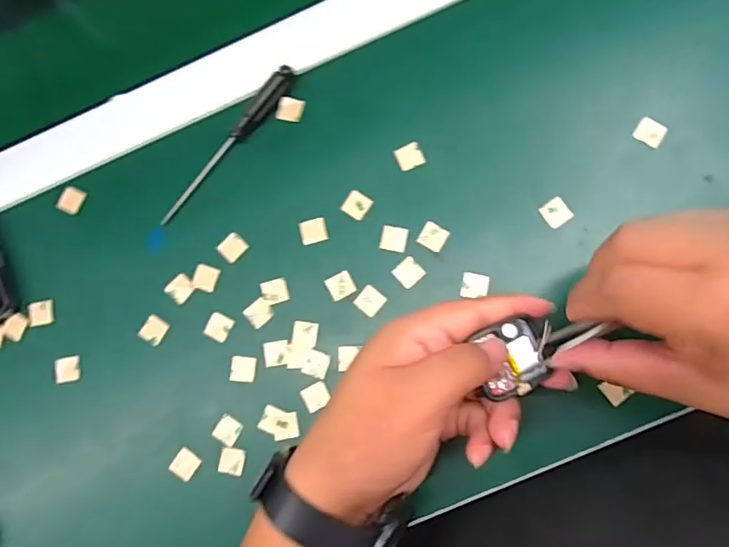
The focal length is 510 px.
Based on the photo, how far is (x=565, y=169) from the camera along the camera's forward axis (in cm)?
32.0

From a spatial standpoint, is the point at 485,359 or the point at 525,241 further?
the point at 525,241

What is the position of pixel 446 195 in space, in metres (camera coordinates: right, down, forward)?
(0.054, -0.051, 0.332)

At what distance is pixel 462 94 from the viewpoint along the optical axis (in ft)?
1.11

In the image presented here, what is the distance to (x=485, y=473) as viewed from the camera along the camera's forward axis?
0.31 meters

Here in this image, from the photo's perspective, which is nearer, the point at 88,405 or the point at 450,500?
the point at 450,500

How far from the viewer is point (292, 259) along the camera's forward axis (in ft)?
1.13

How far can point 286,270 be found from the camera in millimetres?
344

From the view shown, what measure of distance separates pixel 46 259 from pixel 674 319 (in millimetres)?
387

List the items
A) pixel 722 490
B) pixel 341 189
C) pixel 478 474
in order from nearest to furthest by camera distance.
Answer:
pixel 722 490 < pixel 478 474 < pixel 341 189

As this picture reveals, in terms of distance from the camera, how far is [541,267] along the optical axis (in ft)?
1.02

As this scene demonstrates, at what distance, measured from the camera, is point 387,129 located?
0.34 metres

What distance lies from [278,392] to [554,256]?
0.635 ft

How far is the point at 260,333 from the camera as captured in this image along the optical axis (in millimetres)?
342

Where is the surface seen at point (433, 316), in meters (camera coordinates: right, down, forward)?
(0.036, 0.022, 0.265)

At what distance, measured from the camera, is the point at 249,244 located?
351 mm

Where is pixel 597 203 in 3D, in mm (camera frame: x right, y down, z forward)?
(145, -44, 309)

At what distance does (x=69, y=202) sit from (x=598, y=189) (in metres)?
0.36

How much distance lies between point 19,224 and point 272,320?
7.83 inches

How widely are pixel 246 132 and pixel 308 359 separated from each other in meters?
0.16

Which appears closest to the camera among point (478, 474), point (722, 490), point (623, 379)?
point (623, 379)

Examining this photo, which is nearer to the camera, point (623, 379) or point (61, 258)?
point (623, 379)
